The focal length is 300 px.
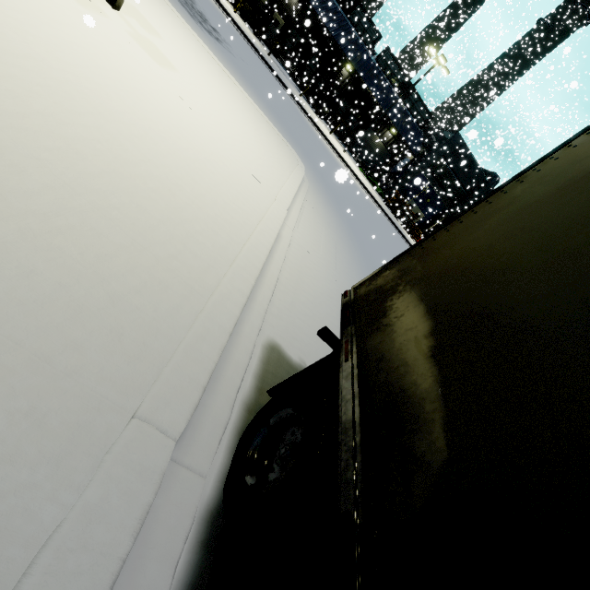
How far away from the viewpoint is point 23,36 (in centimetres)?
299

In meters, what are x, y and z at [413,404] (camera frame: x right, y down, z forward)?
(0.62, 0.57, 1.55)

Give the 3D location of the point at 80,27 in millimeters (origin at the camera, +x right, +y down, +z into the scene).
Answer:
(-2878, -3596, 3961)

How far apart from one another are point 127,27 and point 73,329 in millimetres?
6199

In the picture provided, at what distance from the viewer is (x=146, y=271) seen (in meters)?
2.49

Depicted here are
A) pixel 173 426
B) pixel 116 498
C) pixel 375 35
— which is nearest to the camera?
pixel 116 498

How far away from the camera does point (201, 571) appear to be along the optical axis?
1842mm

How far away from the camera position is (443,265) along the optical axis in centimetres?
222

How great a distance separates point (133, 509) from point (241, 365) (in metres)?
1.54

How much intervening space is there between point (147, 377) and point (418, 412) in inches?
66.8

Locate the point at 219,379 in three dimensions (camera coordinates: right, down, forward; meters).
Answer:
(-0.69, 0.77, 2.69)

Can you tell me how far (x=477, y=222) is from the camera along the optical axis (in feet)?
7.60

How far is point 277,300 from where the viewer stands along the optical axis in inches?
171

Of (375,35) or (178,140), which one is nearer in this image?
(178,140)

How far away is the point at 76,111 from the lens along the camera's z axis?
9.73 ft

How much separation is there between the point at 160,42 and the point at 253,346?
682 centimetres

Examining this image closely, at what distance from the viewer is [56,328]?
5.79 feet

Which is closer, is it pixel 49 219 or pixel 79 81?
pixel 49 219

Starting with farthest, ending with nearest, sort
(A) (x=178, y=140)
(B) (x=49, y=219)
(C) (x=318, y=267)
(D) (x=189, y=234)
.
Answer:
(C) (x=318, y=267) → (A) (x=178, y=140) → (D) (x=189, y=234) → (B) (x=49, y=219)

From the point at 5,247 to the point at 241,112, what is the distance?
759 centimetres

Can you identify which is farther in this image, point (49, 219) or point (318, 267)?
point (318, 267)

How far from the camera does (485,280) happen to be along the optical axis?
1812mm

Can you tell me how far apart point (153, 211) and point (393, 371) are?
2698mm
